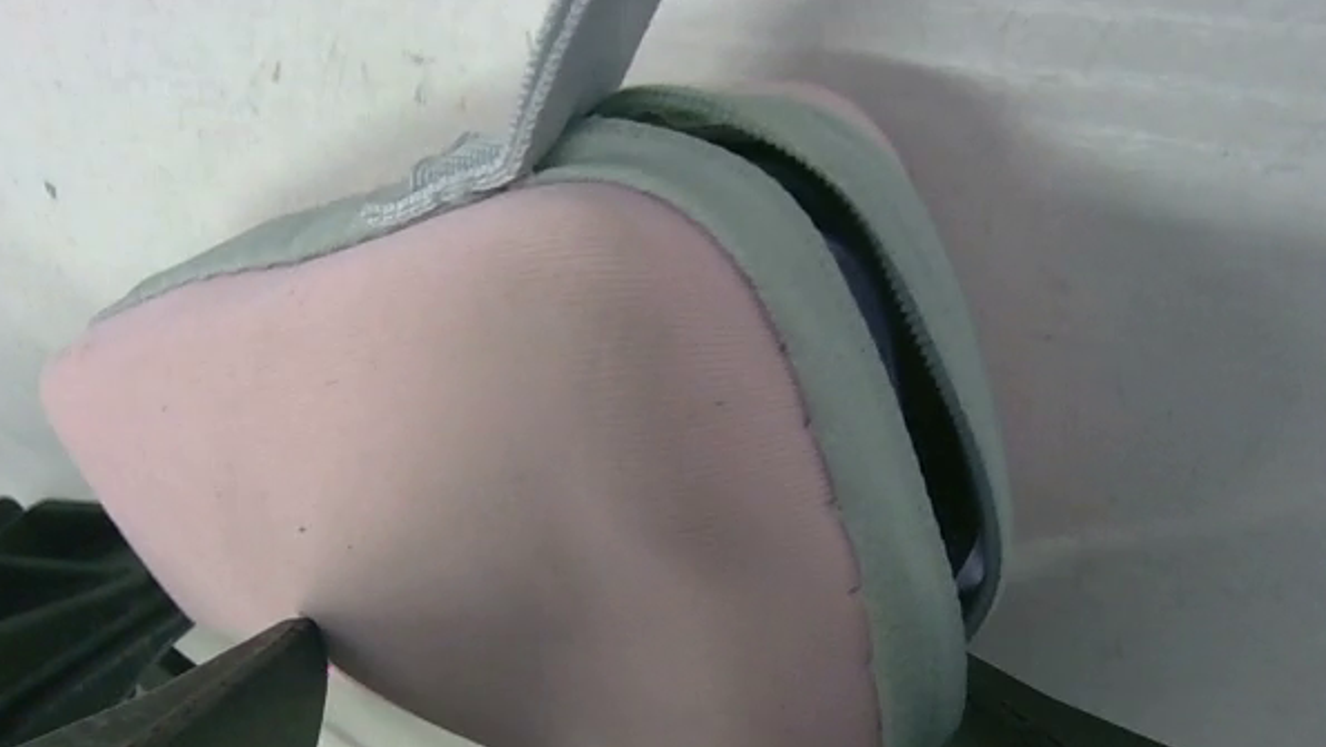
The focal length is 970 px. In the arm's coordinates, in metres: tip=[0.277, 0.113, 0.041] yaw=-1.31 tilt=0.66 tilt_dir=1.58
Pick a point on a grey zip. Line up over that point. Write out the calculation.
Grey zip: at (861, 433)
Going straight down, the gripper lands at: (597, 639)
Gap right in the picture ≈ 0.038 m
Gap up in the picture ≈ 0.062 m
Picture right, in the arm's axes = (cos(yaw), sin(yaw)) = (cos(-1.31), sin(-1.31)) = (0.258, -0.966)
Picture up, in the arm's axes = (-sin(yaw), cos(yaw)) = (0.966, 0.258)
Move = gap right × picture right + gap up × picture up = 0.038 × (0.258, -0.966) + 0.062 × (0.966, 0.258) = (0.070, -0.021) m
Goal = tip + move = (0.277, 0.113) + (0.070, -0.021) = (0.347, 0.092) m
Length of the move = √(0.070² + (-0.021)²) = 0.073 m
Lined up to begin with (within 0.02 m)? 0.073 ≥ 0.02, so no
